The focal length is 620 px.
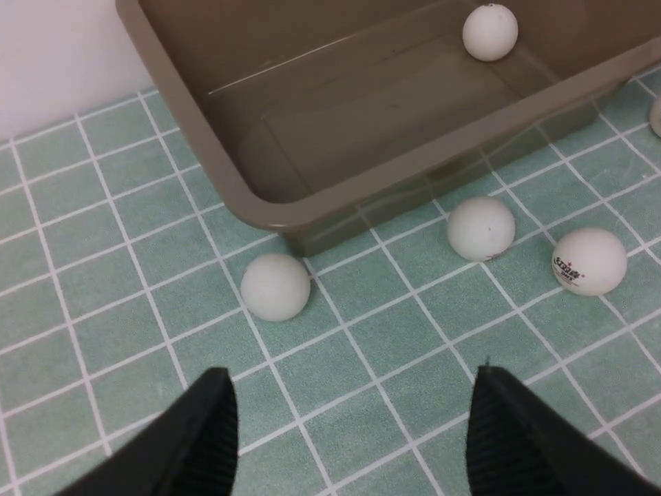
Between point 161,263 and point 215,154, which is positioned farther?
point 161,263

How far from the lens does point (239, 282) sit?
381mm

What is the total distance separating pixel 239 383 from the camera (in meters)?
0.345

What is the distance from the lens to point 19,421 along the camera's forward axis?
337mm

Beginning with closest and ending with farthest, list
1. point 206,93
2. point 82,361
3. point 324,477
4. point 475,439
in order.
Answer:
point 475,439 < point 324,477 < point 82,361 < point 206,93

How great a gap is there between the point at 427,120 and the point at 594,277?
0.553 feet

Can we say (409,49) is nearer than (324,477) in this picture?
No

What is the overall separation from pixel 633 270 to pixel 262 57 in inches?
11.71

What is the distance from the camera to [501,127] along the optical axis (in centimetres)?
32.3

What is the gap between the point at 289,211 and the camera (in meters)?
0.300

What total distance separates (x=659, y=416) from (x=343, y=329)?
17.5 cm

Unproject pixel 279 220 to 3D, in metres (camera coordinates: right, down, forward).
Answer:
(-0.024, -0.013, 0.297)

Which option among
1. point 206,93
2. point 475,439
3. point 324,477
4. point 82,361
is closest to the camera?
point 475,439

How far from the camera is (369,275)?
381mm

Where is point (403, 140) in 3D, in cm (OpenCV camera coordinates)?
(5.1, -7.5, 43.5)

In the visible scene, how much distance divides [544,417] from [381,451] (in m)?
0.242

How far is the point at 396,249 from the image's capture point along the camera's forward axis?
1.280ft

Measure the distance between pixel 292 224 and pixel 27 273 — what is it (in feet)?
0.641

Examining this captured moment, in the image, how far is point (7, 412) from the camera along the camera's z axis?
34.0 centimetres

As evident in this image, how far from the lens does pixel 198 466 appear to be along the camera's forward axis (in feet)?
0.303

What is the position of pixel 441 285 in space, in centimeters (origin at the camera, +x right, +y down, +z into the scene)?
(6.7, 2.3, 37.6)

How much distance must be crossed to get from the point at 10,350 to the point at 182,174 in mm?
153
